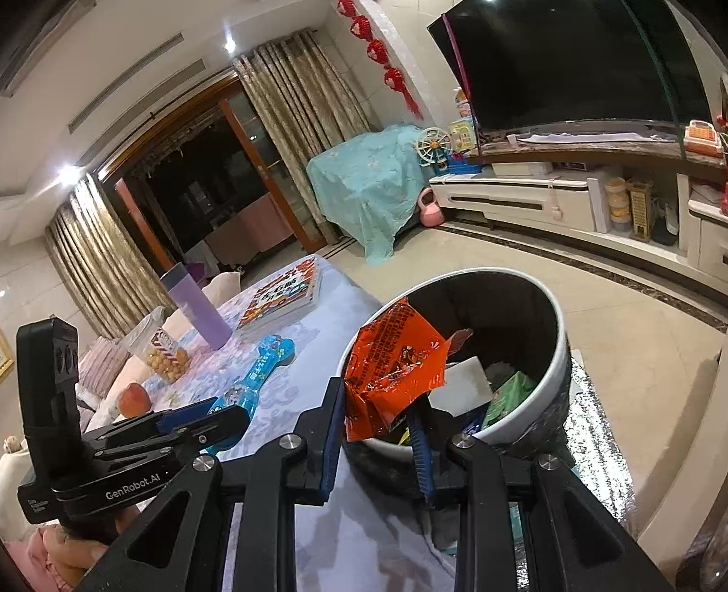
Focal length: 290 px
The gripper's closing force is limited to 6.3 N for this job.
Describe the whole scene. A black gripper holds a shiny wrapper over a bin that already has some rubbish in it. Beside the bin is a table with a pale floral cloth, holding a book, a purple bottle and a jar of snacks. Behind them is a living room with patterned curtains, a large television and a long white cabinet.
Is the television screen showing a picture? No, it is dark.
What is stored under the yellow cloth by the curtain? The cloth is light blue, not yellow.
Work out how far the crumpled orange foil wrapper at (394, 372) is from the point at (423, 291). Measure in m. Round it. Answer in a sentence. The crumpled orange foil wrapper at (394, 372) and the point at (423, 291) sit about 0.2 meters from each other.
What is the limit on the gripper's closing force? The closing force is limited to 6.3 N.
